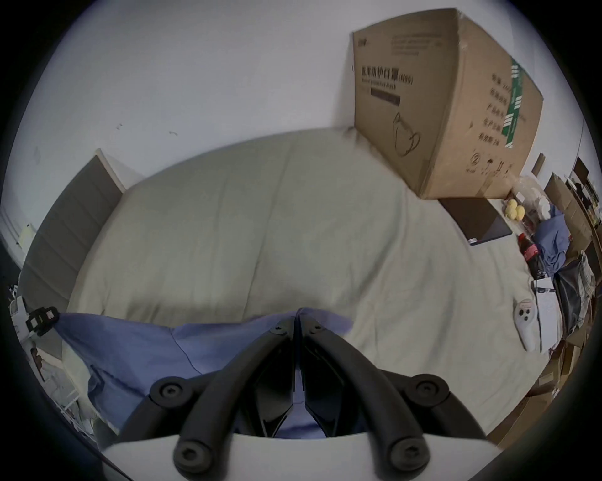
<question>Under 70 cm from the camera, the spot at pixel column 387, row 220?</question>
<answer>Yes</answer>
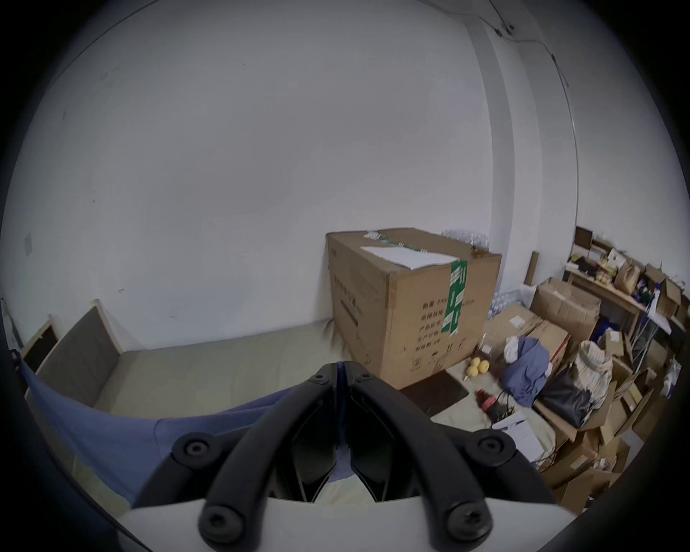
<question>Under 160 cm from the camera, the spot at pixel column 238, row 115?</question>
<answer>Yes</answer>
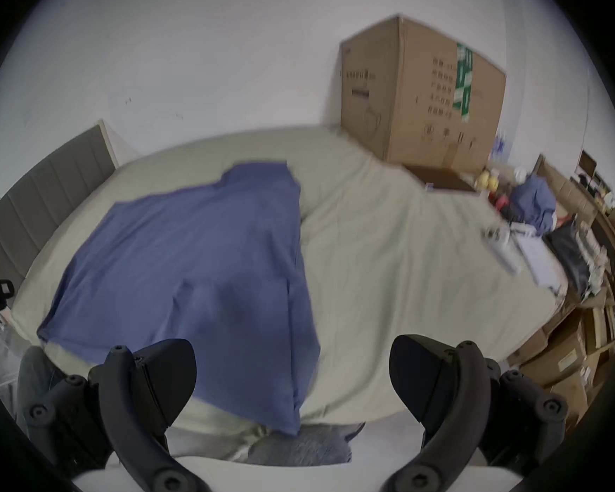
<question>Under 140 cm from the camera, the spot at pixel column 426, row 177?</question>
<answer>Yes</answer>
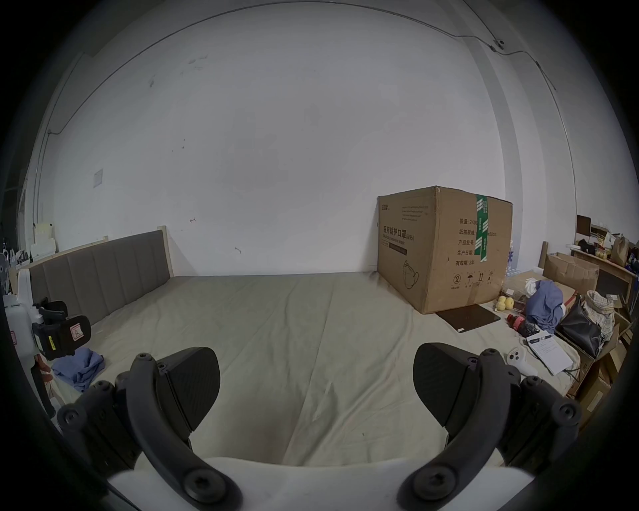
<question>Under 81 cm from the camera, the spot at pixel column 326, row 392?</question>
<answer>Yes</answer>
